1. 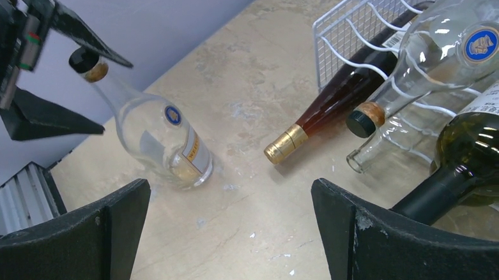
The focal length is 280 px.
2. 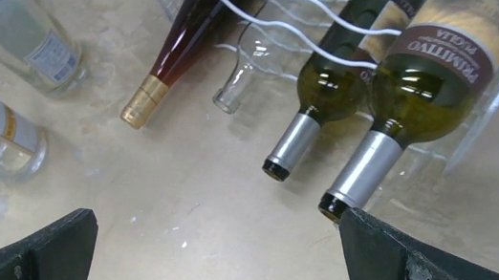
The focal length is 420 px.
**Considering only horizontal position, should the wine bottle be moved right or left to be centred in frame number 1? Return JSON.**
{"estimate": "right"}

